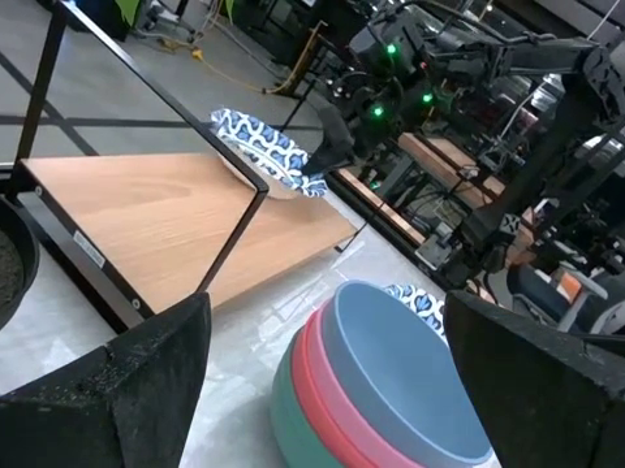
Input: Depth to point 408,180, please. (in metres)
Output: Approximately 1.831 m.
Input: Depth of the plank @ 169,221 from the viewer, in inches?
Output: 14.5 in from the camera.
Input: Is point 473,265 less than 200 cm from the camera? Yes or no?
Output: yes
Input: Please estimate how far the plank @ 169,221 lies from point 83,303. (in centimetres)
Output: Around 10.0 cm, point to point.
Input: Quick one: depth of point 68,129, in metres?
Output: The depth is 1.442 m.
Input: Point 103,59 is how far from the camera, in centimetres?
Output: That's 198.2 cm.
